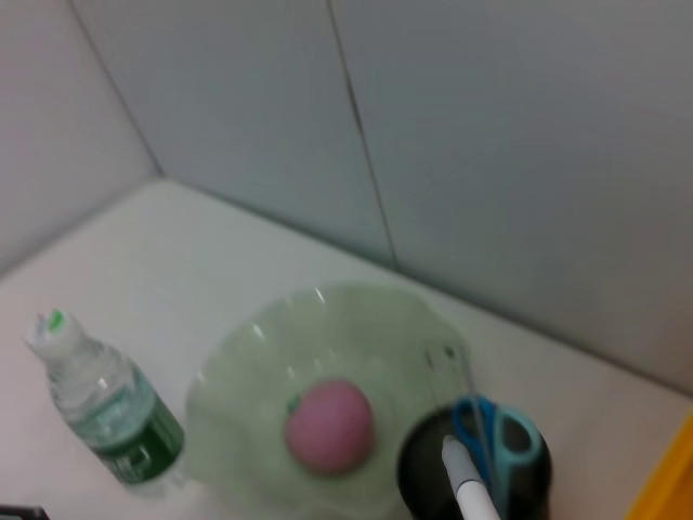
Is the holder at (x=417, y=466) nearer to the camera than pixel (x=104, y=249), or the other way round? The holder at (x=417, y=466).
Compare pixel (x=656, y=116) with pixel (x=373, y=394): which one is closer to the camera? Pixel (x=656, y=116).
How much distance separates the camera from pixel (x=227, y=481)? 0.442 m.
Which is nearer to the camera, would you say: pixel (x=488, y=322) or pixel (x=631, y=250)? Pixel (x=631, y=250).
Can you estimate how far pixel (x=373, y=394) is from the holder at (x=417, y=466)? 0.148 m.
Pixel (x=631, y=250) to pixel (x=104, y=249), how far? 0.596 m.
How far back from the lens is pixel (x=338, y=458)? 0.461 m.
